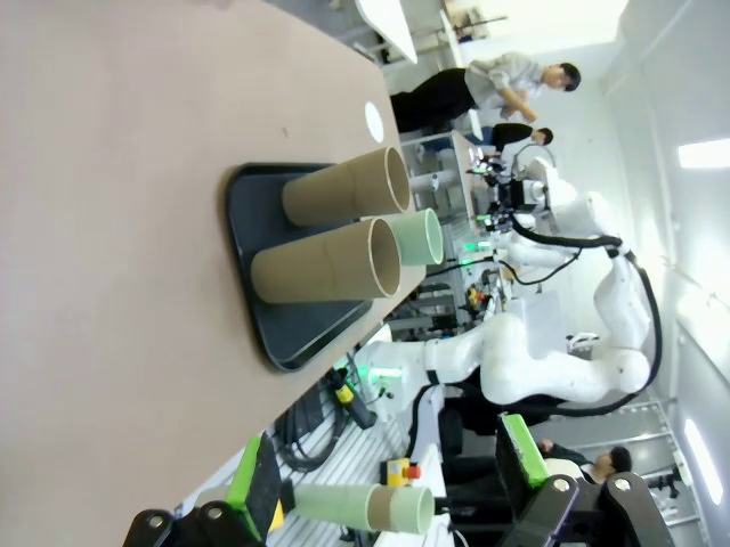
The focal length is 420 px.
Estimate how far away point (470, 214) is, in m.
2.146
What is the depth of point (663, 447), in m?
2.919
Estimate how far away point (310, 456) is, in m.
0.773
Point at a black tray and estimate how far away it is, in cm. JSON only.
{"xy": [294, 331], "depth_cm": 53.7}
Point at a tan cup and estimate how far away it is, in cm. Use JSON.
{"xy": [368, 185], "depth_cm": 48.2}
